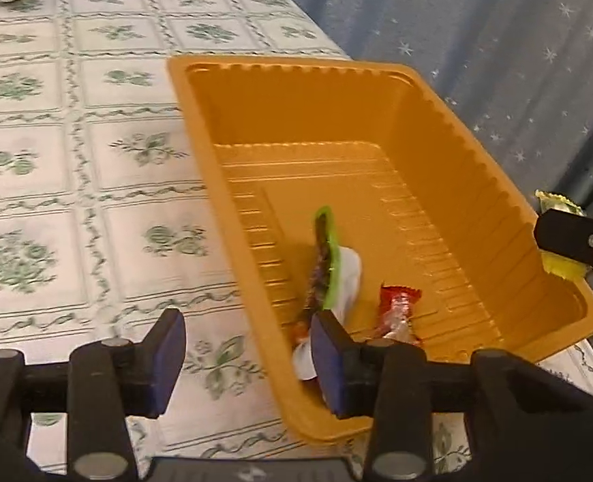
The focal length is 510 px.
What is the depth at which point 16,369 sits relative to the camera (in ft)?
0.27

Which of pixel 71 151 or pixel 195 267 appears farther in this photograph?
pixel 71 151

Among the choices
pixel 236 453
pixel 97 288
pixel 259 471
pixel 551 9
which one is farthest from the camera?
pixel 551 9

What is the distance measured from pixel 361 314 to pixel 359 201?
103mm

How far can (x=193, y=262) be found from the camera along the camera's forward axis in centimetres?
30.2

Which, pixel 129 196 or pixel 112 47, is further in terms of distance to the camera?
pixel 112 47

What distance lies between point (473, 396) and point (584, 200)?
130.1 cm

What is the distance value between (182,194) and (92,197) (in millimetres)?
61

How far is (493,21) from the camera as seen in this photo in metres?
0.97

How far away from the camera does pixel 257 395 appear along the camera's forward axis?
0.847ft

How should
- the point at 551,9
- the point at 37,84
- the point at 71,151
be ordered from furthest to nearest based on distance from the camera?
1. the point at 551,9
2. the point at 37,84
3. the point at 71,151

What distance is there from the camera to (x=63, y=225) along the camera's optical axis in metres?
0.29

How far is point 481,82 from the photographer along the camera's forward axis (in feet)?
3.60

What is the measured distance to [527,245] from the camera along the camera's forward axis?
0.32 metres

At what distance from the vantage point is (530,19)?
38.20 inches

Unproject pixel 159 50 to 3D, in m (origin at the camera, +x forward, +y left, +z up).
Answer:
(0.443, 0.128, 0.179)

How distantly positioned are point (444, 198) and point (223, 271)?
0.18 m

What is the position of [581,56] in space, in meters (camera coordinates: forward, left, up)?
(0.983, -0.665, 0.404)

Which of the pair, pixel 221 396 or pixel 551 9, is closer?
pixel 221 396

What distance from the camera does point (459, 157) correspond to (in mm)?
366

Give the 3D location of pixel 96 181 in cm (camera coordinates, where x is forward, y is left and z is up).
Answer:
(32.1, 13.4, 3.9)

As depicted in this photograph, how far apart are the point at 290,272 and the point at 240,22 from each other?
0.33m

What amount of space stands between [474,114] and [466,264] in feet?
3.04
